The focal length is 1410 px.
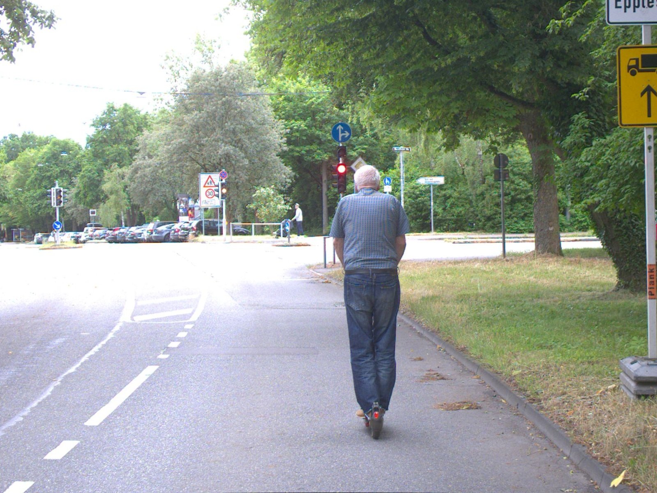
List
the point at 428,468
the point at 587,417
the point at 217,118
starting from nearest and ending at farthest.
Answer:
1. the point at 428,468
2. the point at 587,417
3. the point at 217,118

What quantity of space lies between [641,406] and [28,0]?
54.7ft

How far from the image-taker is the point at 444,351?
1672 cm

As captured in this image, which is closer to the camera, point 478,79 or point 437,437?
point 437,437

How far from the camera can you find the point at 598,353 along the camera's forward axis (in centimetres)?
1364

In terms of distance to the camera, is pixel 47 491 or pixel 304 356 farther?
pixel 304 356

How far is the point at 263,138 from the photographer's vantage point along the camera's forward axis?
7986cm

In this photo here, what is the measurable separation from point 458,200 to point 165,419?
206 ft

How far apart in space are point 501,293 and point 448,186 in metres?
50.8

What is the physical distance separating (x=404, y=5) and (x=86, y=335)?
663cm

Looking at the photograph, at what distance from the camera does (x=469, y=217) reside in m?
72.6

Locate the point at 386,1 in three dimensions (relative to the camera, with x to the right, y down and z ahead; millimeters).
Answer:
(864, -3637, 21011)

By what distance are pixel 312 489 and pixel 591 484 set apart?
5.37ft

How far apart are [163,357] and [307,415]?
4965 mm

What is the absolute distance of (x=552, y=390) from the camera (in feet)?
37.4

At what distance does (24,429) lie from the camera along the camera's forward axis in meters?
10.2

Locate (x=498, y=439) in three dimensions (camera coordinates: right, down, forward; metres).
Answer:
(1.20, 1.35, 9.96)

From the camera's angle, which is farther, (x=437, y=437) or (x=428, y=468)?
(x=437, y=437)

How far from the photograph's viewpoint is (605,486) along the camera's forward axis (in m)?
8.05

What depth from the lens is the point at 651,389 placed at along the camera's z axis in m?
9.87

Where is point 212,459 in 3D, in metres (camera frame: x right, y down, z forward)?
(-0.73, 1.35, 8.96)

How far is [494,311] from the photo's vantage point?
19.4 metres

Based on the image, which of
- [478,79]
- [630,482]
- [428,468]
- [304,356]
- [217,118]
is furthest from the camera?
[217,118]
